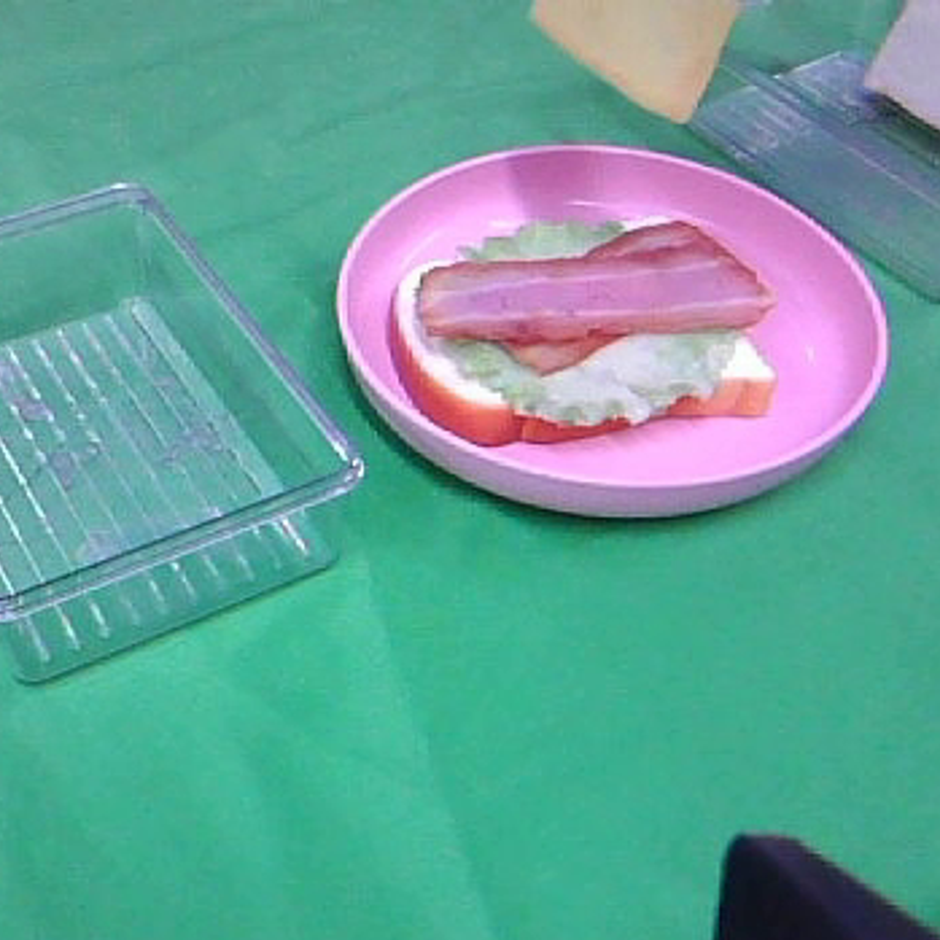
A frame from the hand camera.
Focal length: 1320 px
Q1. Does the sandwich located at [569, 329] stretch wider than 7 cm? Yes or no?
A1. yes

